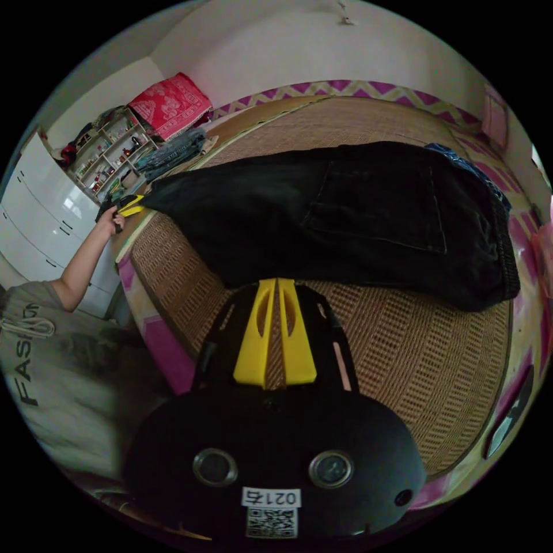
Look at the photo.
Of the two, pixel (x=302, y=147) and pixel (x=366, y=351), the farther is pixel (x=302, y=147).
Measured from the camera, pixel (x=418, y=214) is 0.18 m away.
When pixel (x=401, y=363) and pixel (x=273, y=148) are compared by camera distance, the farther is pixel (x=273, y=148).
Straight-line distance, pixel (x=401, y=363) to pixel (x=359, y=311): 0.09 m.
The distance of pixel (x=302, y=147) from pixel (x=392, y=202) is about 0.37 m.
